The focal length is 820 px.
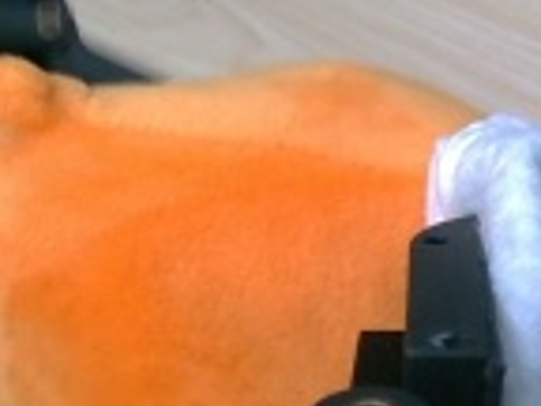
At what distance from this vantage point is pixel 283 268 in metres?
0.122

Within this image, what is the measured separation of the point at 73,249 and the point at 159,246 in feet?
0.040

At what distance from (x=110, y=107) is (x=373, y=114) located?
0.046 meters

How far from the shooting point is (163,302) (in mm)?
123

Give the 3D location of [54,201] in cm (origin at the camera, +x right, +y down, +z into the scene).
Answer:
(-3.2, 0.0, 13.3)

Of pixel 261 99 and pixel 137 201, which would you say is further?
pixel 261 99

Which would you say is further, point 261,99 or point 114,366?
point 261,99

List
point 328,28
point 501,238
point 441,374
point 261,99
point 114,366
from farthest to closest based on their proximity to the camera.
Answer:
point 328,28 → point 261,99 → point 114,366 → point 501,238 → point 441,374

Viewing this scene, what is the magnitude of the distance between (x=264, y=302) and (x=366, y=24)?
247mm

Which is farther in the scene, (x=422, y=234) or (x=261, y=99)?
(x=261, y=99)

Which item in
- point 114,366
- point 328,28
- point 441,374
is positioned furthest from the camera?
point 328,28

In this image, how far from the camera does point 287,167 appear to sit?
0.447 ft

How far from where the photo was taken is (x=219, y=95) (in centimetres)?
15.7

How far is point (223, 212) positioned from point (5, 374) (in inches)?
1.51

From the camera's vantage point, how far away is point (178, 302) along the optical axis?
122 millimetres

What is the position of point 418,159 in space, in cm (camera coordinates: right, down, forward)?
(2.5, -0.7, 13.4)

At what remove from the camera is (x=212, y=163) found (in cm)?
13.9

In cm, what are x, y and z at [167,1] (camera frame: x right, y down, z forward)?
(-4.7, -9.7, 41.3)

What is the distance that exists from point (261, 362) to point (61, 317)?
2.9 cm

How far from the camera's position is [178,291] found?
123mm

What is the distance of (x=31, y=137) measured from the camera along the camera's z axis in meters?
0.143

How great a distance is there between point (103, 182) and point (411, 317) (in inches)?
2.77

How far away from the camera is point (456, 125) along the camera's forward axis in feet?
0.466
